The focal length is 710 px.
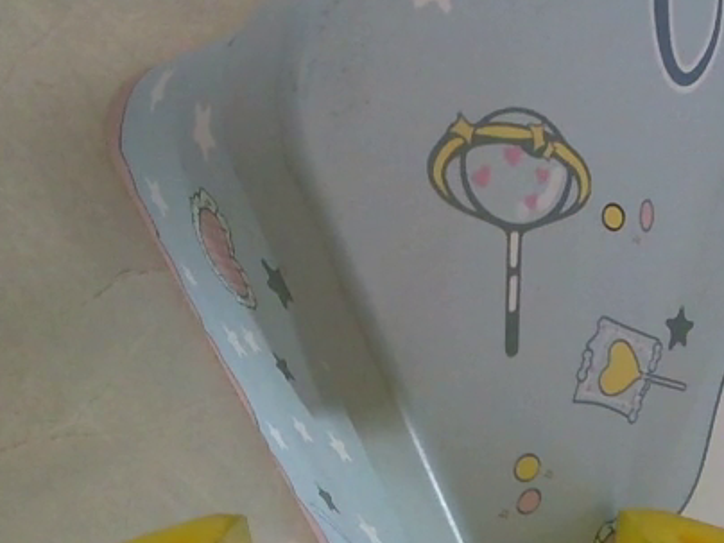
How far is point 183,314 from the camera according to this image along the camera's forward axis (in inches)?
5.16

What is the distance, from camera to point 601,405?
0.08 metres

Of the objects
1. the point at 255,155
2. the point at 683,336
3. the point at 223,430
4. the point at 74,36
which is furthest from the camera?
the point at 223,430

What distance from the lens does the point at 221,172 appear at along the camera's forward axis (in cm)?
7.6

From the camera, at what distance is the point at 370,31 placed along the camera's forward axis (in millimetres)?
65

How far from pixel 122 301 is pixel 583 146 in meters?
0.08

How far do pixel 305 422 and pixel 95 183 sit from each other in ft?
0.18

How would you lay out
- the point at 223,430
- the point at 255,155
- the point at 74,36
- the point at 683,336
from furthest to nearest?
the point at 223,430 > the point at 74,36 > the point at 683,336 > the point at 255,155

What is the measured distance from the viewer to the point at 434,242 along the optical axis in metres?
0.07

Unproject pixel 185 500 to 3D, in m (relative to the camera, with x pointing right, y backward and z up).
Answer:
(-0.033, -0.135, -0.043)

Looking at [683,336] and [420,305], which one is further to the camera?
[683,336]

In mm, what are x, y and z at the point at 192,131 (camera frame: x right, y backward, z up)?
(-18, -79, 15)

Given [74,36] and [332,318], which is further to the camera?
[74,36]

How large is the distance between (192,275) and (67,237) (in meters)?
0.03

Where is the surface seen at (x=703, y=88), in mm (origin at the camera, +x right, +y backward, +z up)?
(44, -87, 24)

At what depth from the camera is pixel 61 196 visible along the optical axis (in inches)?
4.69

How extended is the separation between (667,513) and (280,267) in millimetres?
56

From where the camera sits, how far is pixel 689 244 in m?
0.09

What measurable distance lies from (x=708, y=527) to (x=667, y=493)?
1.3 cm

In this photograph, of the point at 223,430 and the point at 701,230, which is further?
the point at 223,430

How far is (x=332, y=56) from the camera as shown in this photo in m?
0.06

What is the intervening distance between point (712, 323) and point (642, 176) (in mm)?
25

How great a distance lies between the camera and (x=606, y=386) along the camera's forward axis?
0.08 m
